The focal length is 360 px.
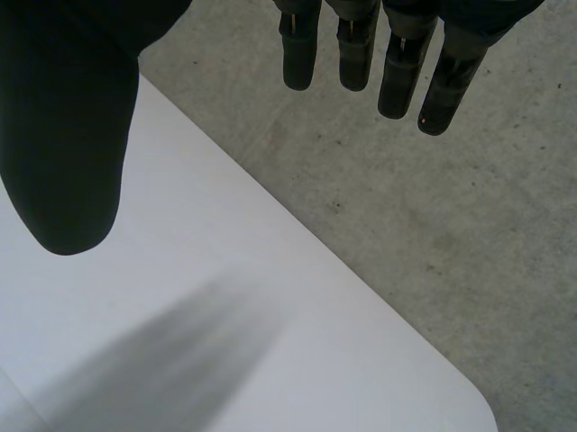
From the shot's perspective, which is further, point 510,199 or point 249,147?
point 249,147

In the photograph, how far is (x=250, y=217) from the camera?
633 mm

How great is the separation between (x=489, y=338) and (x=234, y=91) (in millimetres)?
673

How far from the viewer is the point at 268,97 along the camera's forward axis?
69.9cm

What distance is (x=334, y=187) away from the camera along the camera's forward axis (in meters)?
0.682

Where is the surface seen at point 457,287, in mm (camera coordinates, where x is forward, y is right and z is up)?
(634, 309, -134)

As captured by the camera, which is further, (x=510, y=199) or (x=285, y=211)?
(x=285, y=211)

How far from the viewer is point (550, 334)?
1.944ft

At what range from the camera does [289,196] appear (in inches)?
28.31

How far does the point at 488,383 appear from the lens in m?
0.646

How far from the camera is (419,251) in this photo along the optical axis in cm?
64.7

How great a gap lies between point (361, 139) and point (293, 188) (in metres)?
0.163

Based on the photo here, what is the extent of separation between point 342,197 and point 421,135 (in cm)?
17.8

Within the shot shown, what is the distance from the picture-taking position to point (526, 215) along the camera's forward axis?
574mm

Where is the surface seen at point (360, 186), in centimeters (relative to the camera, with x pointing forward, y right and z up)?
(66.5, 14.0, 4.9)

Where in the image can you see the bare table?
(271,342)

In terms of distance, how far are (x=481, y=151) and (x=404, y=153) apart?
0.122 m
